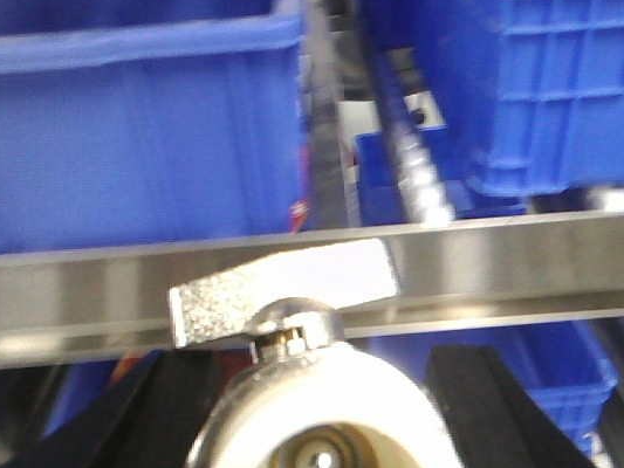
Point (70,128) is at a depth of 0.37 meters.
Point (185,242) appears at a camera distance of 0.43 meters.
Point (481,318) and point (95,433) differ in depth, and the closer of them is point (95,433).
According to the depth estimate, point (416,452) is 0.09 meters from the camera.
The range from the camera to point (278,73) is 0.36 meters.
